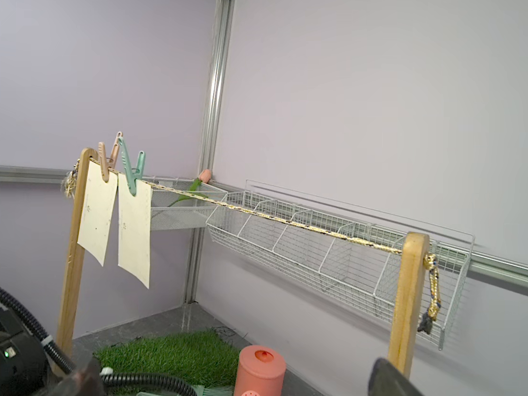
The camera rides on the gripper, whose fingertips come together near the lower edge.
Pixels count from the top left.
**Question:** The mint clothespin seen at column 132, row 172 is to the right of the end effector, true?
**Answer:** No

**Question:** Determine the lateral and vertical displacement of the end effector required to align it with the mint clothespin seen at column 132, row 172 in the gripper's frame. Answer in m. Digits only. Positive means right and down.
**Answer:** -0.149, 0.091

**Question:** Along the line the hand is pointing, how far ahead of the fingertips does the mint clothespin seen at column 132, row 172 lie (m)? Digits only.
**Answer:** 0.371

